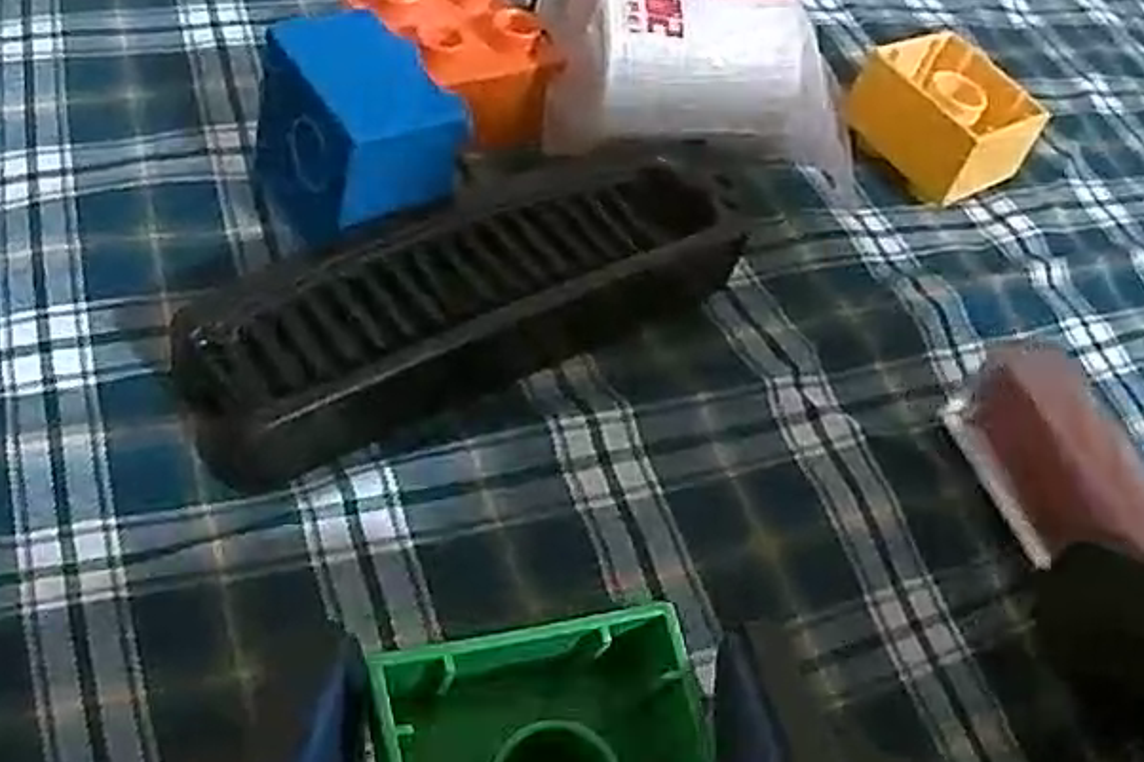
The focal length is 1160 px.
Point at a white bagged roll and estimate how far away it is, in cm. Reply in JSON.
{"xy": [694, 54], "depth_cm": 19.3}
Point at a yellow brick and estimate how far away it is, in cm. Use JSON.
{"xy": [945, 114], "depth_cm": 22.0}
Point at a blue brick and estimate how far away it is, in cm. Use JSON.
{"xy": [352, 130], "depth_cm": 16.2}
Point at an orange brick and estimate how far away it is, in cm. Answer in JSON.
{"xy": [466, 44], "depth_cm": 19.8}
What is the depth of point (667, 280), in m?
0.185
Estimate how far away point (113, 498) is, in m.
0.147
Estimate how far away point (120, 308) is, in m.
0.168
